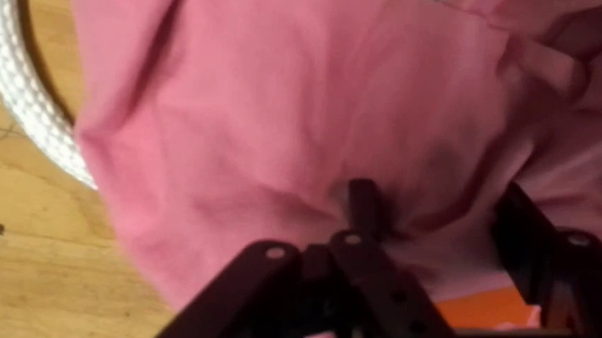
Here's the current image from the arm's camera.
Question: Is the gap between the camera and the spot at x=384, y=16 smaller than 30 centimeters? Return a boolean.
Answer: true

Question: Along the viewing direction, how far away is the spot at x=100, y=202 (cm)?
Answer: 21.5 centimeters

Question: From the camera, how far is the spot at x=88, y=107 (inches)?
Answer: 7.2 inches

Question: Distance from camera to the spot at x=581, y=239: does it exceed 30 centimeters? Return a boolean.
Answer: false

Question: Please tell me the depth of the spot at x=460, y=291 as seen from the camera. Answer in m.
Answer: 0.152 meters

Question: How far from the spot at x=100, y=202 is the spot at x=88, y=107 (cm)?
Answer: 4.8 centimeters

